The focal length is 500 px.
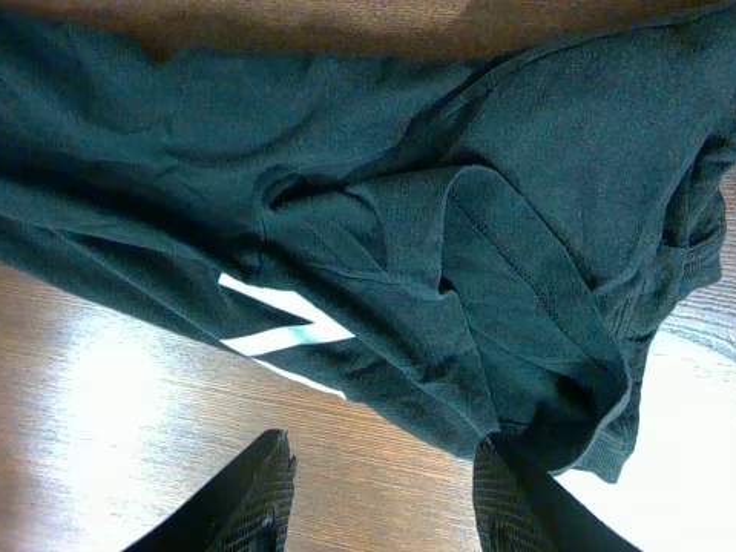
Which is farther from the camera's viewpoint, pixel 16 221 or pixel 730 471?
pixel 16 221

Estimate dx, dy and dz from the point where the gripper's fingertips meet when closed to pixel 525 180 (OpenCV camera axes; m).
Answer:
(0.061, -0.073, 0.103)

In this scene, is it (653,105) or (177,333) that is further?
(177,333)

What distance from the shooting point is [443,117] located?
0.20m

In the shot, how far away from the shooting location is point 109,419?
1.143 ft

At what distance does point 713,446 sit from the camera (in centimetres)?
26.2

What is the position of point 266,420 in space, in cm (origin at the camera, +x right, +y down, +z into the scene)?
(-6.5, 9.3, 32.0)

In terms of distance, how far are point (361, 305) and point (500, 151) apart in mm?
97

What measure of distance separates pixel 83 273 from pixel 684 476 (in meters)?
0.36

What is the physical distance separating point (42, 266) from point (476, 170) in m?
0.26

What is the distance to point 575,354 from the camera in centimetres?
21.5

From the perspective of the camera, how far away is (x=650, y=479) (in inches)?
10.85

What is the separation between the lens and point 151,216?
265mm

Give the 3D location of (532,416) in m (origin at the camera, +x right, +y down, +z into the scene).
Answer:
(0.080, 0.068, 0.238)

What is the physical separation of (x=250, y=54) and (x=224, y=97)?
23 millimetres

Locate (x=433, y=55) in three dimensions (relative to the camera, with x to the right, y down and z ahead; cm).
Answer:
(3.1, -10.4, 23.4)

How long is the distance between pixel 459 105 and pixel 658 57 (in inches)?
2.78

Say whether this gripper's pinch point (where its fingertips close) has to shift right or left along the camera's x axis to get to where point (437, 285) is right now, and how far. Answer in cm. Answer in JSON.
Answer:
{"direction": "right", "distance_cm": 2.8}

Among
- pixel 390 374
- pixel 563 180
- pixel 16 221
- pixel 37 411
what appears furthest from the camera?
pixel 37 411

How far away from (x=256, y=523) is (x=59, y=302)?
0.31 m

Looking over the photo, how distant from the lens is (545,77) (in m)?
0.18

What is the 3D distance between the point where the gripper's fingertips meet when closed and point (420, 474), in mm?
232

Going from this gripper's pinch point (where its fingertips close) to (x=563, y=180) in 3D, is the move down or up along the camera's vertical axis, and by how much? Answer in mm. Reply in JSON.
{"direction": "up", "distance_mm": 72}

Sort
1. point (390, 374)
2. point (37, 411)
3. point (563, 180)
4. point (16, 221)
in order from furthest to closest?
1. point (37, 411)
2. point (16, 221)
3. point (390, 374)
4. point (563, 180)

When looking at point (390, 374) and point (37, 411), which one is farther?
point (37, 411)

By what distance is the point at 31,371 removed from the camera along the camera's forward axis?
1.150 ft

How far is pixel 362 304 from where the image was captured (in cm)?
24.2
